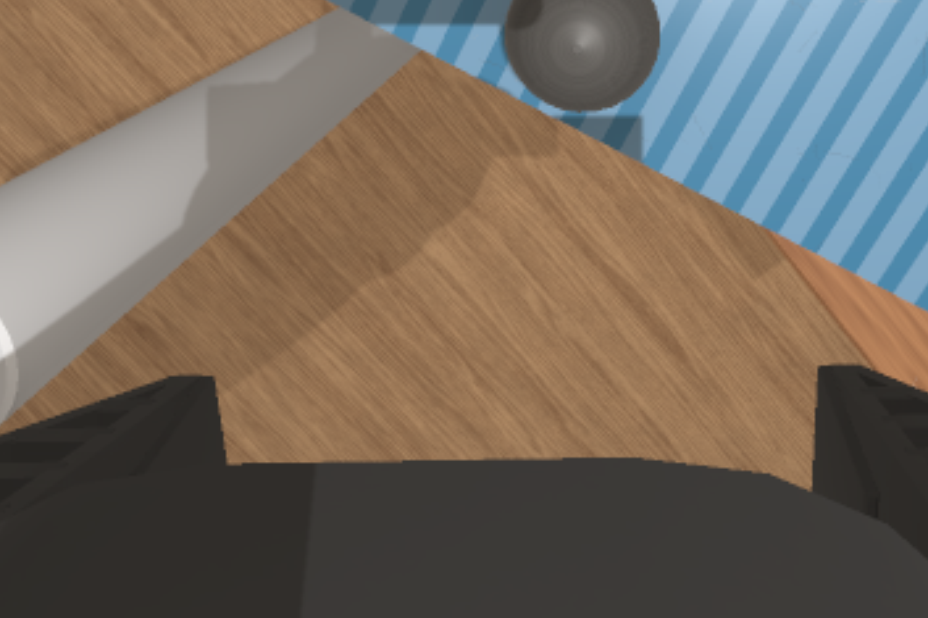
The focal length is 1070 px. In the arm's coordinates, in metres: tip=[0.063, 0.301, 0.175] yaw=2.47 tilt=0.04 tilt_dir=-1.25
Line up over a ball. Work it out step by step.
Ball: pixel (582, 32)
Where the gripper would land: (612, 29)
Error right in the picture ≈ -0.010 m
Error up in the picture ≈ 0.000 m
Picture right, in the arm's axes = (cos(yaw), sin(yaw)) = (cos(2.47), sin(2.47)) = (-0.783, 0.622)
Picture up, in the arm's axes = (-sin(yaw), cos(yaw)) = (-0.622, -0.783)
Move = error right × picture right + error up × picture up = -0.010 × (-0.783, 0.622) + 0.000 × (-0.622, -0.783) = (0.008, -0.006) m
Goal = tip + move = (0.063, 0.301) + (0.008, -0.006) = (0.071, 0.295) m
Distance to move = √(0.008² + (-0.006)²) = 0.010 m
Lined up before moving (within 0.02 m)? 0.010 < 0.02, so yes
